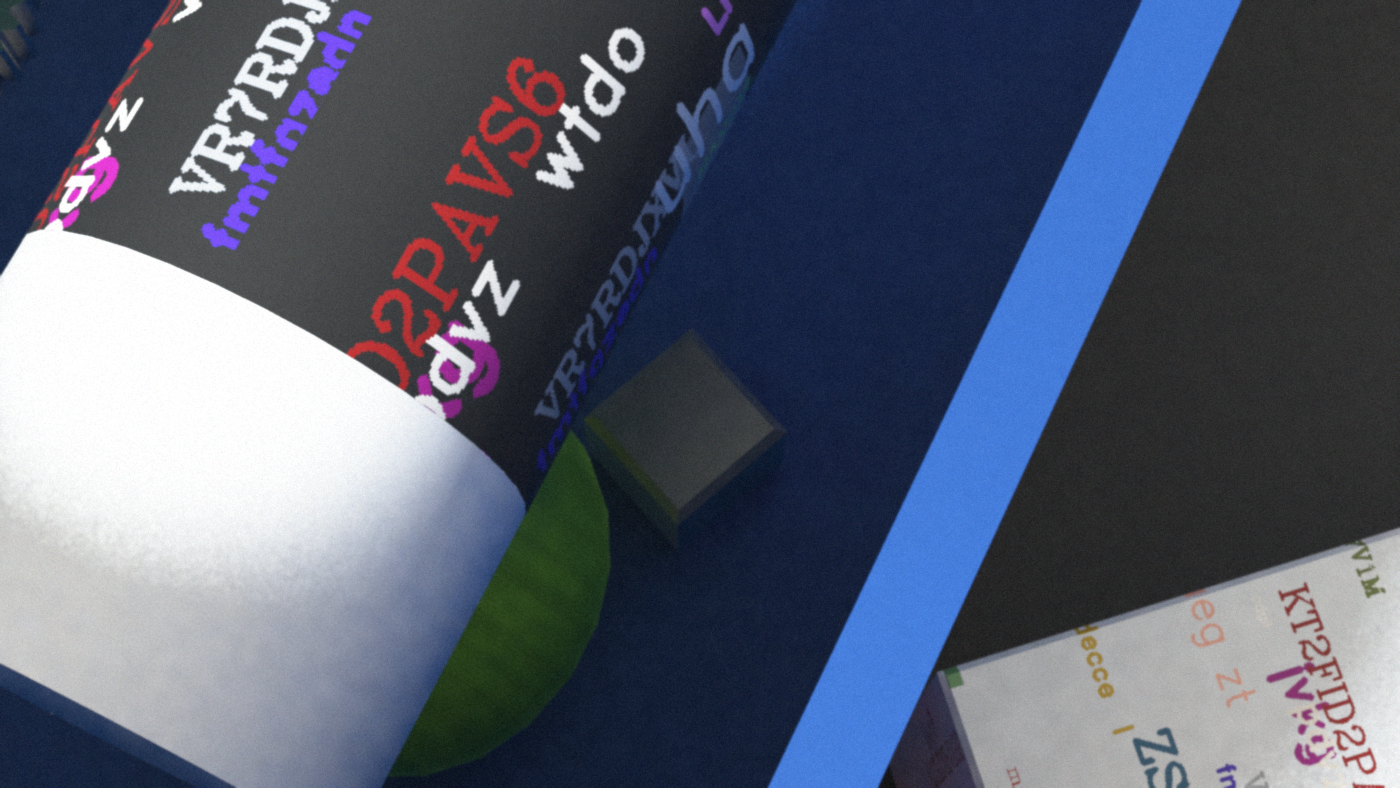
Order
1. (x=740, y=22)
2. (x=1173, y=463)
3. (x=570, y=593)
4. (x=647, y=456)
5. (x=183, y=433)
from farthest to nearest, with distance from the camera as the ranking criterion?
(x=1173, y=463) → (x=647, y=456) → (x=570, y=593) → (x=740, y=22) → (x=183, y=433)

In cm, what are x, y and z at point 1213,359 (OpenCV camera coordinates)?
(7.7, -0.5, 34.8)

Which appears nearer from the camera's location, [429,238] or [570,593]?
[429,238]

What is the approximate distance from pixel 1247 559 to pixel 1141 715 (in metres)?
0.087

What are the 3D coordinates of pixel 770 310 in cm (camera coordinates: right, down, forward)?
(1.1, -1.3, 34.7)

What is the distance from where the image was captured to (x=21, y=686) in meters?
0.235

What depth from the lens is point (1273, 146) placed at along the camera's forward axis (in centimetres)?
35.8

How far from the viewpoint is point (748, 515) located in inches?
13.31

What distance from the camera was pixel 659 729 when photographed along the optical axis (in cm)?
33.0

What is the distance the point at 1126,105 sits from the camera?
17.6 cm

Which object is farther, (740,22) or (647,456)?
(647,456)

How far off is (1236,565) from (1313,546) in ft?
0.039

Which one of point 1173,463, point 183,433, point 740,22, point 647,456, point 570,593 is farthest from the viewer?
point 1173,463

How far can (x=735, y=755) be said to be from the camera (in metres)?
0.329

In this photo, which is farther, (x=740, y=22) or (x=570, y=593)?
(x=570, y=593)

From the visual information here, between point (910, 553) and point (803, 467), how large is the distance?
17.4cm

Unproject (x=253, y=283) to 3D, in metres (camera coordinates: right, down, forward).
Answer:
(-0.042, -0.010, 0.219)

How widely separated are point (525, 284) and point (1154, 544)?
0.466ft

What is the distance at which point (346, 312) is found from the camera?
0.221 metres

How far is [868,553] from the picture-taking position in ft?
1.105

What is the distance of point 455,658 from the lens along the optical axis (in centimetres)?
28.0

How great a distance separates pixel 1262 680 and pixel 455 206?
106 mm

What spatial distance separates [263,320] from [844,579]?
5.38 inches
